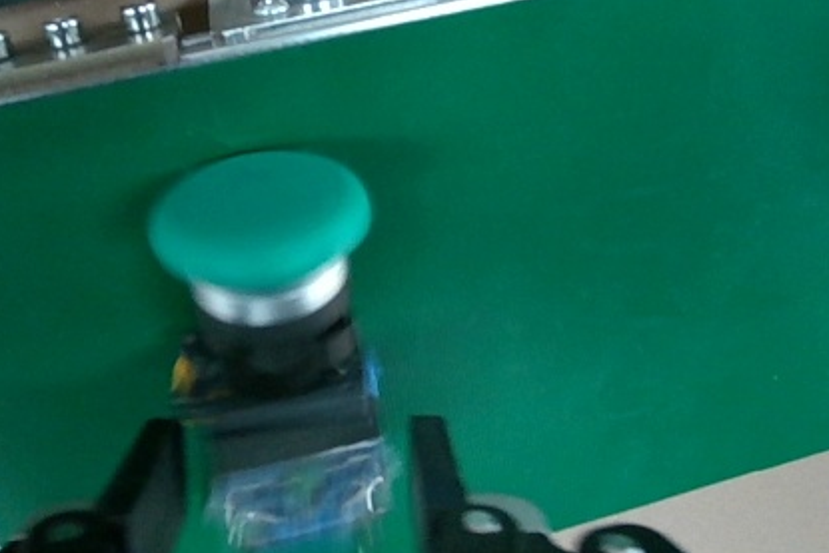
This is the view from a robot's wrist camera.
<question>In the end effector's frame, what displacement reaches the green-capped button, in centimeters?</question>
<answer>0.7 to the left, then 5.3 up, then 1.3 back</answer>
